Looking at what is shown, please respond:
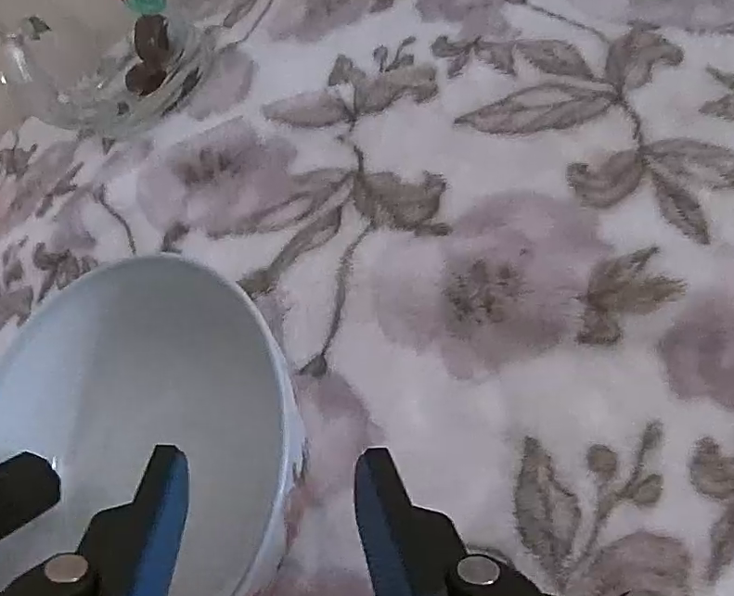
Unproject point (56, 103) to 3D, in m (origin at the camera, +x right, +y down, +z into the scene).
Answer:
(-0.147, -0.097, 0.236)

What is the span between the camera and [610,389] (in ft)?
0.47

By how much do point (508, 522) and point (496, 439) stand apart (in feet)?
0.07

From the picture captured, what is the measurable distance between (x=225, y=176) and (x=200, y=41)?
0.10 meters

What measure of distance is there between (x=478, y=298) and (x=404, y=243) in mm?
33

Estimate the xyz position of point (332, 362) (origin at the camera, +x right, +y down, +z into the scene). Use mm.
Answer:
(-10, 20, 175)

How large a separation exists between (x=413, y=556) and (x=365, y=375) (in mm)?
89

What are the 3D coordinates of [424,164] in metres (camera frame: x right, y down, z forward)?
(0.021, -0.047, 0.197)

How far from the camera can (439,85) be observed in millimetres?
213

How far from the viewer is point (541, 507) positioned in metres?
0.13

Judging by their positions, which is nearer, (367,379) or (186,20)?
(367,379)

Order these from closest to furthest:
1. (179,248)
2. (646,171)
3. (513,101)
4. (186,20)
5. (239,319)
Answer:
(239,319) < (646,171) < (513,101) < (179,248) < (186,20)

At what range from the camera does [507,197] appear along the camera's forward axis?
0.589 feet

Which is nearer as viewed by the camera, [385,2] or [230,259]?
[230,259]

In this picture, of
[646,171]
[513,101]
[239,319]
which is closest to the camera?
[239,319]

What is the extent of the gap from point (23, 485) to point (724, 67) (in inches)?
10.79

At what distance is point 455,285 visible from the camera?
0.17 metres

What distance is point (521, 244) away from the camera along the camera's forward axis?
0.558ft

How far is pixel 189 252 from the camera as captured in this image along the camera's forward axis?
8.60 inches

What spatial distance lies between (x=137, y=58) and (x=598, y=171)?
22.0cm

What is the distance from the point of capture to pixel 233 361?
0.478ft

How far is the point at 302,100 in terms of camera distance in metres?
0.24
